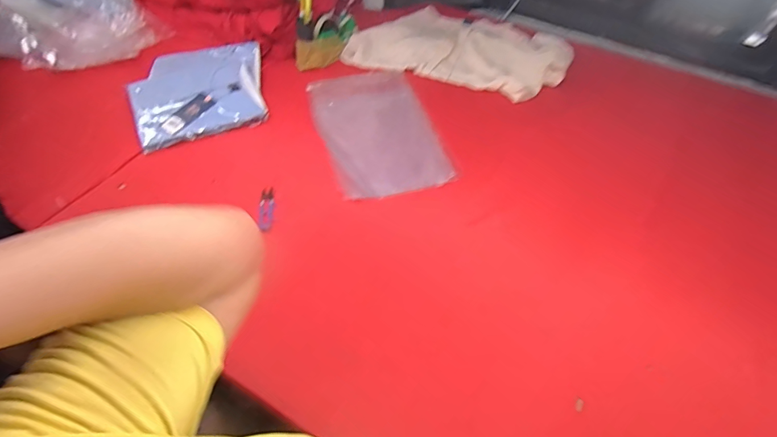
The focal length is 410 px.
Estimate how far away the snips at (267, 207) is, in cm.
73.8
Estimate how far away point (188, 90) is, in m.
0.91
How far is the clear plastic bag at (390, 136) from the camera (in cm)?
88.7
